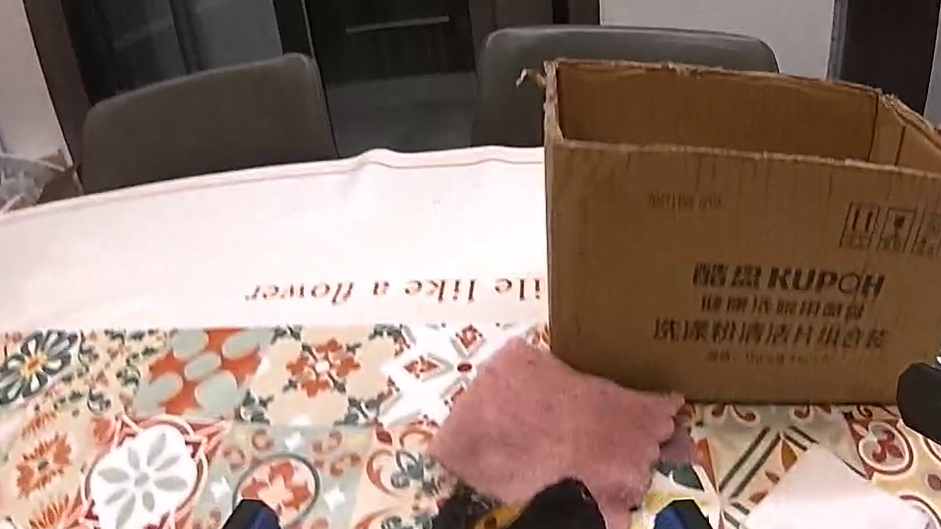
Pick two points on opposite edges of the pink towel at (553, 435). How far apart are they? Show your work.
Actual span ≈ 10.3 cm
Opposite edges: (454, 401), (652, 469)
Span in the image = √((652 - 454)² + (469 - 401)²) = 209 px
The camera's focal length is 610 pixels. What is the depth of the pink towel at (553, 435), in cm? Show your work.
Depth = focal length · actual span / span in the image = 610 · 10.3 / 209 = 30.1 cm
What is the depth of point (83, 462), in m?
0.324
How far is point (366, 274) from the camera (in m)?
0.453
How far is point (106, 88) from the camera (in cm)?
149.6
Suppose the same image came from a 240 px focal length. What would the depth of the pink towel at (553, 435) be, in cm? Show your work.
Depth = focal length · actual span / span in the image = 240 · 10.3 / 209 = 11.8 cm
